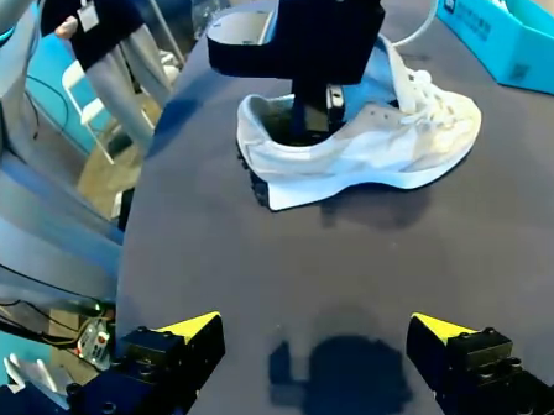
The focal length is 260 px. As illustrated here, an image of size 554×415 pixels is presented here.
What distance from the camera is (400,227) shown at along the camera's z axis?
25.1cm

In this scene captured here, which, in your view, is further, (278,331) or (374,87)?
(278,331)

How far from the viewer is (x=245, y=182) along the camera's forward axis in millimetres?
326

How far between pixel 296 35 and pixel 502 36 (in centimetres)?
43.2

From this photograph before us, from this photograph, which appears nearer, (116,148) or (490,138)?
(490,138)

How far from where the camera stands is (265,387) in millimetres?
214

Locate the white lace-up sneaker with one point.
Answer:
(398, 148)

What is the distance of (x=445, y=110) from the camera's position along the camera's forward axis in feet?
0.724

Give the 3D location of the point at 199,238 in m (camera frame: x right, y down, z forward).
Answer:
(-0.095, 0.037, 0.307)

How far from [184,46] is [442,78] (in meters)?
2.260

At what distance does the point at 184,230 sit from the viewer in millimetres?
319

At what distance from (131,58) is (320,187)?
1329mm

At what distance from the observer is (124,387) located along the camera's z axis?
53mm

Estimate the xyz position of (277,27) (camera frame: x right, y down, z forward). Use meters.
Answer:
(-0.004, -0.107, 0.128)

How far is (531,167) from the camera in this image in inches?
9.11

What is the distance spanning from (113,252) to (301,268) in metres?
0.593

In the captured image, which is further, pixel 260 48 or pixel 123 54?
pixel 123 54

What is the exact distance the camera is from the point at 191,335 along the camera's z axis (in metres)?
0.087
